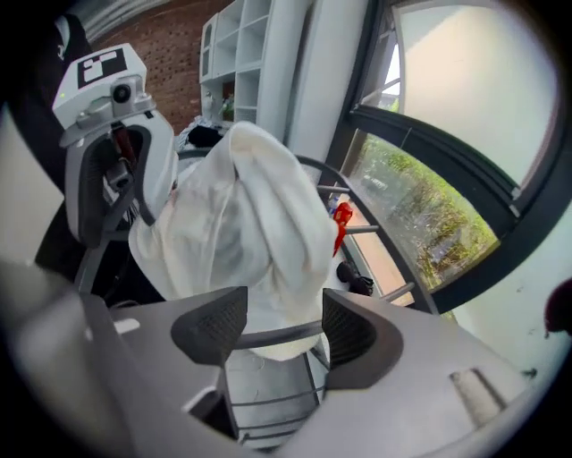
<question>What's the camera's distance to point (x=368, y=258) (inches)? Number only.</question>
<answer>28.4</answer>
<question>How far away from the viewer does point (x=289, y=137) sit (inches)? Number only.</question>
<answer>34.3</answer>
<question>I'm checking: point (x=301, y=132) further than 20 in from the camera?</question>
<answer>yes</answer>
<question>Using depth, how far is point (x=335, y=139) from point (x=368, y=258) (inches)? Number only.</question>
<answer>29.8</answer>
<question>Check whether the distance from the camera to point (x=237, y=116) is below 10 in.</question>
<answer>no</answer>
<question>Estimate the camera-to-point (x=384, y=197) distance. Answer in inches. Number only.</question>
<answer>28.8</answer>
